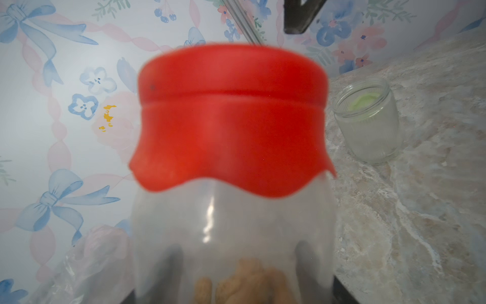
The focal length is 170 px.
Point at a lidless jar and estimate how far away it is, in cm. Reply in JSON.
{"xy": [368, 126], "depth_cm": 26.3}
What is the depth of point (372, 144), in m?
0.285
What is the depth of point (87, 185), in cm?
44.8
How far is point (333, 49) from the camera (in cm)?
57.3
